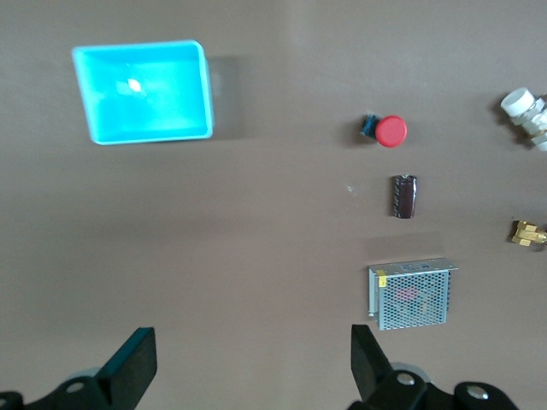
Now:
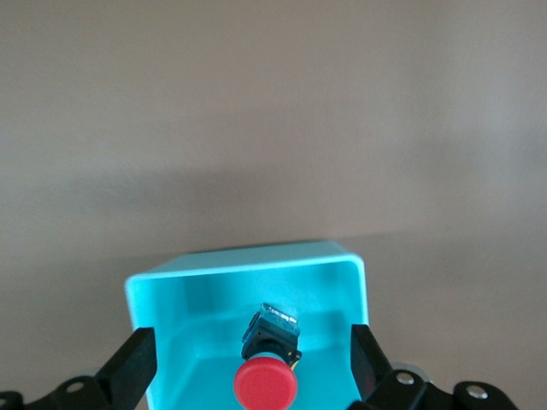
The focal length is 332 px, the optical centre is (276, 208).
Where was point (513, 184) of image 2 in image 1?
[311, 28]
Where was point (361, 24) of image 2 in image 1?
out of view
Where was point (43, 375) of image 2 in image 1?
[24, 142]
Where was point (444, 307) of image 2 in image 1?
[271, 105]
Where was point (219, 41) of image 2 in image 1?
out of view
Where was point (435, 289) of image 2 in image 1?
[266, 93]
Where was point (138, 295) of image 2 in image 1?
[81, 60]
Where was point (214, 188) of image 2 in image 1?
[131, 17]
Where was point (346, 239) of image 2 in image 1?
[213, 57]
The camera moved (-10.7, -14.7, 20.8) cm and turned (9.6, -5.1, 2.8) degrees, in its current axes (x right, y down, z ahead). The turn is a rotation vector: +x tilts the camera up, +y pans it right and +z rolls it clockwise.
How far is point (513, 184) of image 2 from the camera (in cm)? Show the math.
Match in image 1: (311, 28)
Lens distortion: small
Corrected for the turn = (311, 28) rotated by (-9.6, 5.1, -2.8) degrees = (331, 91)
Shift in x = 331 − 513 = -182 px
Pixels from centre = 331 − 276 = 55 px
Depth = (focal length × move right − pixels from centre × move ahead) ÷ shift = (332 × (-10.7) − 55 × 20.8) ÷ (-182) = (-3552.4 − 1144) ÷ (-182) = -4696.4 ÷ (-182) = 25.8 cm
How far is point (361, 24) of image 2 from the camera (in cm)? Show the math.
Match in image 1: out of view, so can't triangulate
Depth by eye ≈ 24.4 cm
